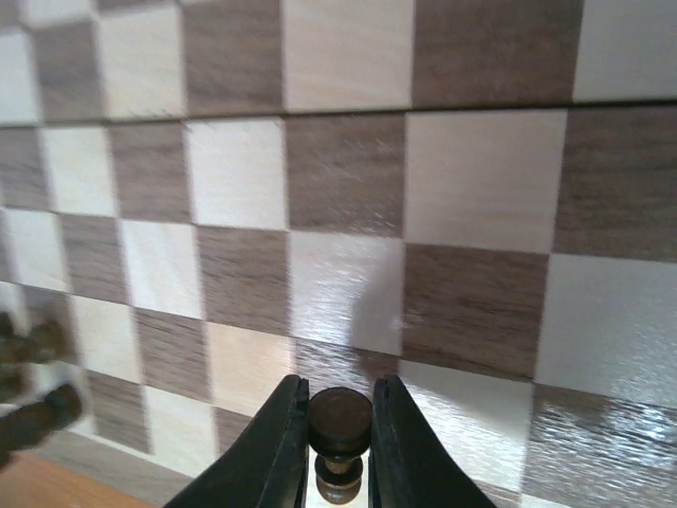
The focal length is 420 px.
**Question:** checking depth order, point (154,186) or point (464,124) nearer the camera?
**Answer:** point (464,124)

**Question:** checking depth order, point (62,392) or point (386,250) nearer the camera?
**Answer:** point (386,250)

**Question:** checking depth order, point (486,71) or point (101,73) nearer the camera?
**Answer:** point (486,71)

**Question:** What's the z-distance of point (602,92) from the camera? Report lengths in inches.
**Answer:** 2.9

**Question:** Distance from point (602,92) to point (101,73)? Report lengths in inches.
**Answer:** 5.1

